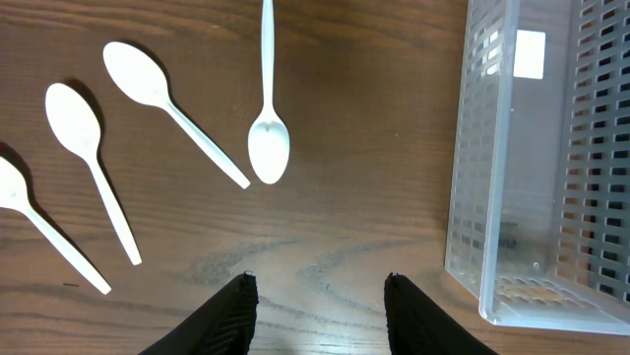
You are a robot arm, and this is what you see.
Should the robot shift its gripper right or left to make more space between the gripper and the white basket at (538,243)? left
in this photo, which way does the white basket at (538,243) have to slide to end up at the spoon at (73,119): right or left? left
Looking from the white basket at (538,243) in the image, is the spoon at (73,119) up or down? up
